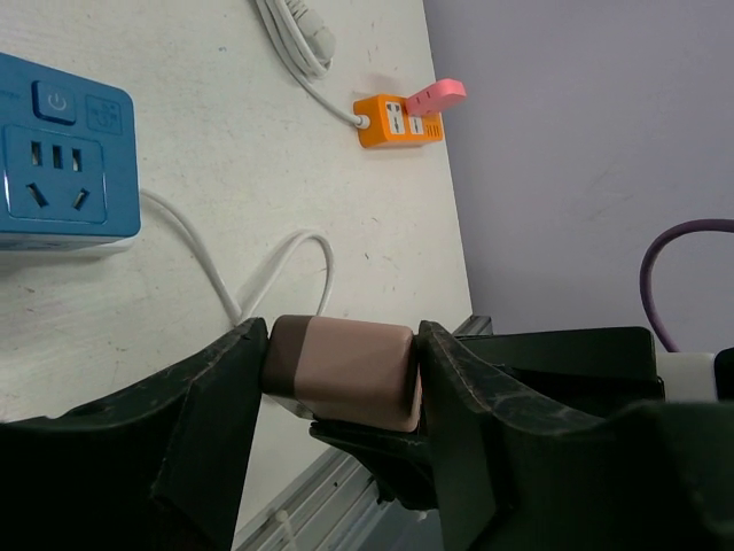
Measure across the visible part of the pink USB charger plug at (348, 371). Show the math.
Physical span ≈ 4.7 cm
Opposite edges: (265, 361), (419, 380)
Span in pixels = √((419 - 265)² + (380 - 361)²) = 155 px
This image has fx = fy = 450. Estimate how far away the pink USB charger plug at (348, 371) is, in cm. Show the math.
Distance = focal length · physical span / span in pixels = 450 · 4.7 / 155 = 13.6 cm
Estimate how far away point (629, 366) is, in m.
0.165
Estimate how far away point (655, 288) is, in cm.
61.4
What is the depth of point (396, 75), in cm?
55.6
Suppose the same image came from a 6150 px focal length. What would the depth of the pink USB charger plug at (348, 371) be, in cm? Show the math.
Distance = focal length · physical span / span in pixels = 6150 · 4.7 / 155 = 186.5 cm
